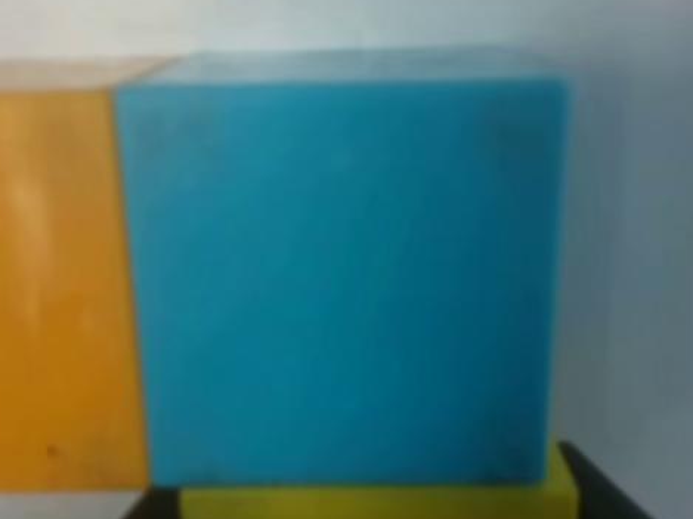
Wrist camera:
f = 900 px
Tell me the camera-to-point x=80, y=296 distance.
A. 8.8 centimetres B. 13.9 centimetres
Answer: A.
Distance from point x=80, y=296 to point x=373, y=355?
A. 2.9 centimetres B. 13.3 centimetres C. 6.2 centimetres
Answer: A.
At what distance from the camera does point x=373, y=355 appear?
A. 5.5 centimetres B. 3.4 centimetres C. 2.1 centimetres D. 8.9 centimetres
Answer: D.
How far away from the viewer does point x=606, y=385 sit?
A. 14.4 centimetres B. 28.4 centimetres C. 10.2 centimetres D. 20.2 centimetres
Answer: A.
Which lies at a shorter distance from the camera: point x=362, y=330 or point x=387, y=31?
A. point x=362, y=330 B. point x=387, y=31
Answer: A.
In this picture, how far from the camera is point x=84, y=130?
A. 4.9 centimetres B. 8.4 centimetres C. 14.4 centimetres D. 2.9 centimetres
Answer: B.
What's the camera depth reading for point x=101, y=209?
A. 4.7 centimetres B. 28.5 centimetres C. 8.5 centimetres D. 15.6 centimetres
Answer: C.
